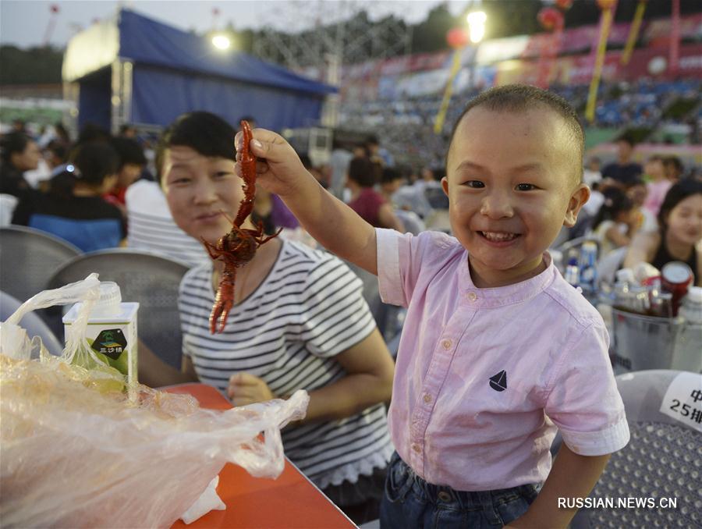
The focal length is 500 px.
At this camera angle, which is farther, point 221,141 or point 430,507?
point 221,141

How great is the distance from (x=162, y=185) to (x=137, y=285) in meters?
0.47

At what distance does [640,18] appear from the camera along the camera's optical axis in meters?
22.7

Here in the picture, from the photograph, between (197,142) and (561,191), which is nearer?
(561,191)

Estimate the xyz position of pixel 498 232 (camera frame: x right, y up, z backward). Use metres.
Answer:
(0.29, 0.06, -0.99)

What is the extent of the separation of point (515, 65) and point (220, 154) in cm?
2775

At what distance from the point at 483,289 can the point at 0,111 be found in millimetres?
33806

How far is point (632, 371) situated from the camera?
170cm

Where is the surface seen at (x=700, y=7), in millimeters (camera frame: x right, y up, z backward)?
(15087, 11109, -21578)

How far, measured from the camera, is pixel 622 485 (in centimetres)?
116

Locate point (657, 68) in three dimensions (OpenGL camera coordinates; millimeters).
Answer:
(13156, 8430, -21453)

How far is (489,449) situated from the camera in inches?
41.8

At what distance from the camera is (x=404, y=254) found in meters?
1.24

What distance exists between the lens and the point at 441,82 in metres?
29.0

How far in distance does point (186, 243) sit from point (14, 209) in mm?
1409

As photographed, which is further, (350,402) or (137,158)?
(137,158)

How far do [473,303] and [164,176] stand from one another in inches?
47.7

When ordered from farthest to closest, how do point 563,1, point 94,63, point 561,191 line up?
point 563,1 > point 94,63 > point 561,191

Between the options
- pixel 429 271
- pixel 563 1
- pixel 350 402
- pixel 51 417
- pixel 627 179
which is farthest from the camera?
pixel 563 1

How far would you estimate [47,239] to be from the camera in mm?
2547

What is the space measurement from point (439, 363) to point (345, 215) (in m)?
0.40

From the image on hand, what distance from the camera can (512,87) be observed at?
1005 millimetres

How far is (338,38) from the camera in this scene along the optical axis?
1975 cm
